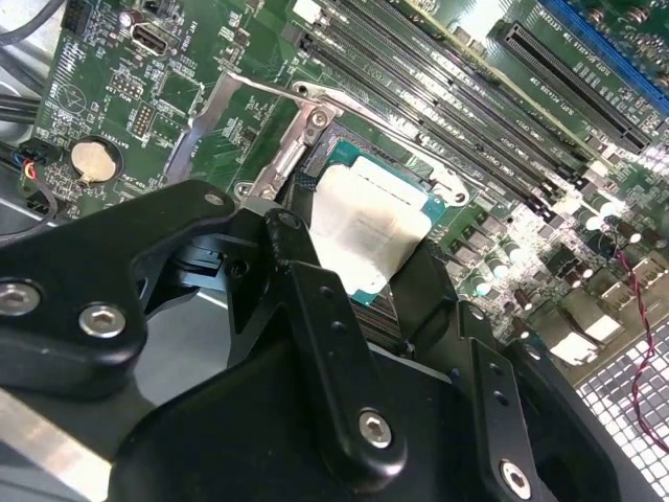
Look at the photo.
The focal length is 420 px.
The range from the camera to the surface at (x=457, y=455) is 7.6 cm.
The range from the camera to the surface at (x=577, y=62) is 18.1 cm.
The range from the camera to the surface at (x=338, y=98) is 18.5 cm.
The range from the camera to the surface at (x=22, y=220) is 19.8 cm.
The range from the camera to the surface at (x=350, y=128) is 19.2 cm.
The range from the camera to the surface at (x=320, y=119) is 18.6 cm.
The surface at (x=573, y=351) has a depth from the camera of 22.9 cm.
